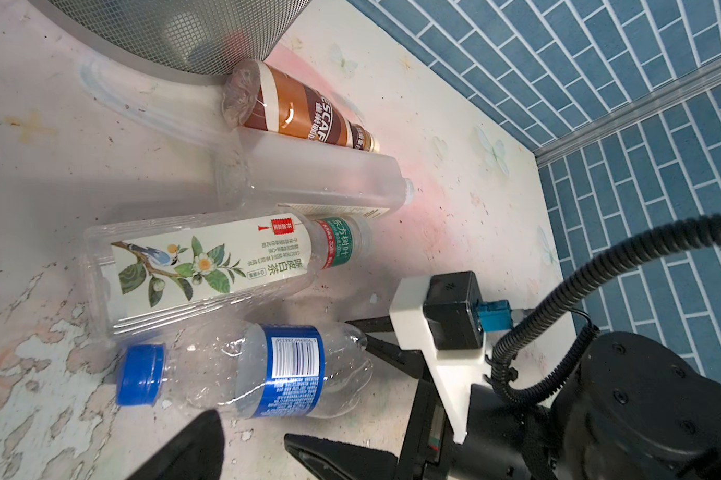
Prompt: In the camera view, which horizontal direction from the tea bottle located at column 209, row 268 is the gripper in?
a) left b) right
Response: b

Prompt: Toward the brown coffee bottle located at column 301, row 117, does the tea bottle located at column 209, row 268 need to move up or down in the image?
a) down b) up
Response: b

Prompt: Pick farther or closer: relative to the camera, which way must the brown coffee bottle located at column 301, row 117 move to reach the tea bottle located at column 209, row 268?
a) closer b) farther
Response: a

Prompt: Hey, if someone wanted to slide the brown coffee bottle located at column 301, row 117 so it lines up with the gripper, would they push it right or left in the photo?
a) right b) left
Response: a

